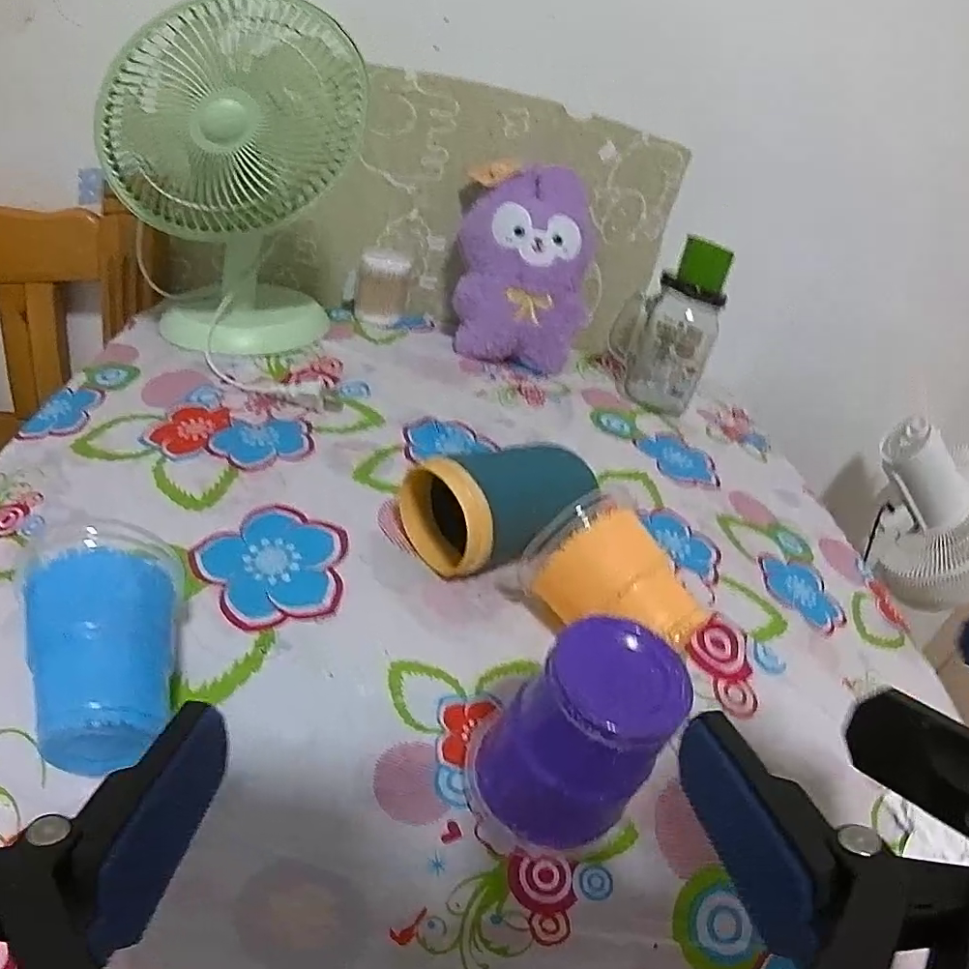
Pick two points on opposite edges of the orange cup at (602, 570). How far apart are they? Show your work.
Real size ≈ 8.6 cm
Endpoints: (550, 526), (686, 642)
Size in pixels = √((686 - 550)² + (642 - 526)²) = 179 px
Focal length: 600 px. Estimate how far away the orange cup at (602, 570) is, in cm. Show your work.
Distance from the camera = focal length × real size / size in pixels = 600 × 8.6 / 179 = 28.8 cm
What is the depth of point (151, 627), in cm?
20.4
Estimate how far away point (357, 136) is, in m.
0.387
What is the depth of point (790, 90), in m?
0.470
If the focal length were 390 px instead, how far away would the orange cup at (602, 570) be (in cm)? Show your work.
Distance from the camera = focal length × real size / size in pixels = 390 × 8.6 / 179 = 18.7 cm
